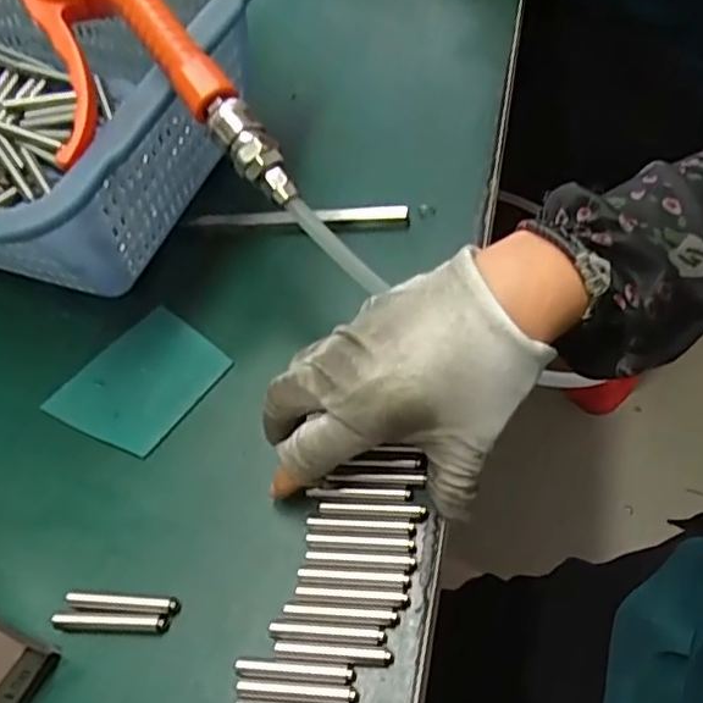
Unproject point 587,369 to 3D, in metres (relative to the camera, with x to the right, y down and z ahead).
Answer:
(0.111, 0.009, 0.307)

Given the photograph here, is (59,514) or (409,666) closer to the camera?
(409,666)

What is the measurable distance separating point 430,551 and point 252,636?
83mm

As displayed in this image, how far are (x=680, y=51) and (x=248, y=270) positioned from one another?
523 mm

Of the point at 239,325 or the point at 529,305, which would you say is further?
the point at 239,325

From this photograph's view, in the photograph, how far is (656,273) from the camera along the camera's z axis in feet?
0.804

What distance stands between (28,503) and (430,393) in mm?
218

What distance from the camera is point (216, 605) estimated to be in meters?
0.302

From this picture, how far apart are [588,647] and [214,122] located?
0.434 metres

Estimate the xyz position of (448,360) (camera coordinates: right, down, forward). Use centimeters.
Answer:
(3.8, 0.4, 26.1)

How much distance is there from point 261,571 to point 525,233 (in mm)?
186

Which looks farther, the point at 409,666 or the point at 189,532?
the point at 189,532

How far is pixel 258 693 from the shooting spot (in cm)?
27.2

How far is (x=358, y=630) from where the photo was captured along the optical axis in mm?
277

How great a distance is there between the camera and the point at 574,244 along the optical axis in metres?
0.260

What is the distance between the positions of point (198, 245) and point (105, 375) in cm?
9.8

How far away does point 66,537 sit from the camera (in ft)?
1.120

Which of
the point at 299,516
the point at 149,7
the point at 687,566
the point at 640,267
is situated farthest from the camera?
the point at 687,566

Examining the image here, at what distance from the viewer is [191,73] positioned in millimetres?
337

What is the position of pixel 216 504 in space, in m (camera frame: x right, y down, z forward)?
(-0.062, 0.074, 0.332)

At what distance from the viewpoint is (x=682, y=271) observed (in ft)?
0.853

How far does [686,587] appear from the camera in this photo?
373 millimetres

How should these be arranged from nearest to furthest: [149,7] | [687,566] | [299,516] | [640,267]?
[640,267]
[299,516]
[149,7]
[687,566]
